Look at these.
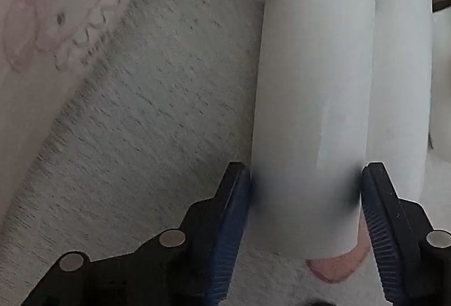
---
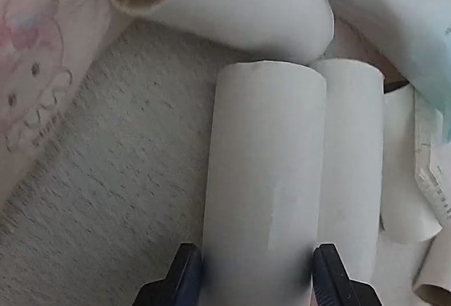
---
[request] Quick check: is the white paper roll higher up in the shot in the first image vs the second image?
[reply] Yes.
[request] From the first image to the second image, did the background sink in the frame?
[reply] Yes.
